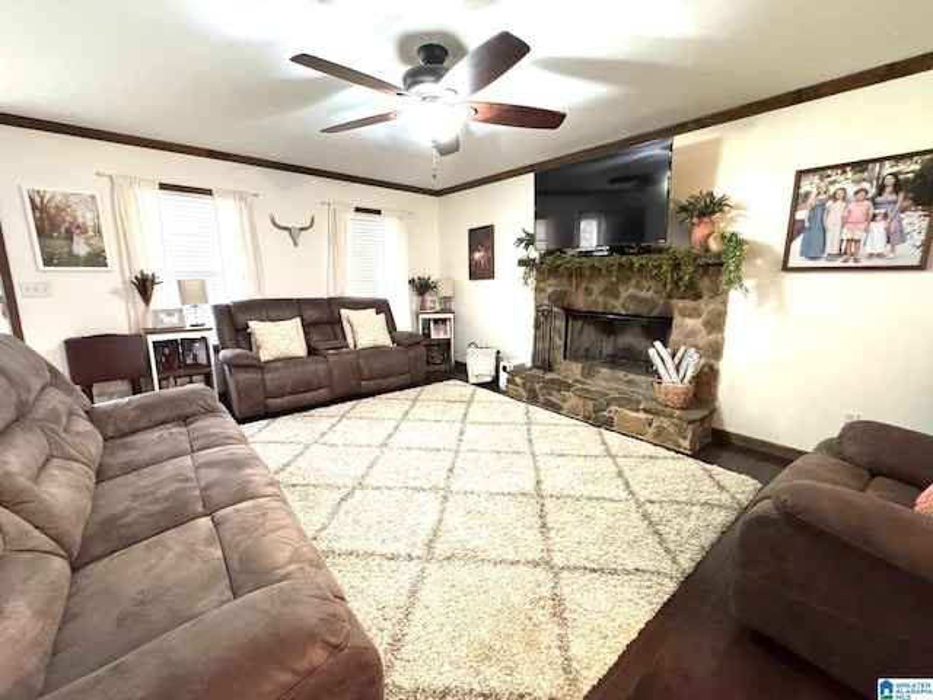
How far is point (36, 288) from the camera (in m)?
3.13
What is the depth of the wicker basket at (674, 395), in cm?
289.3
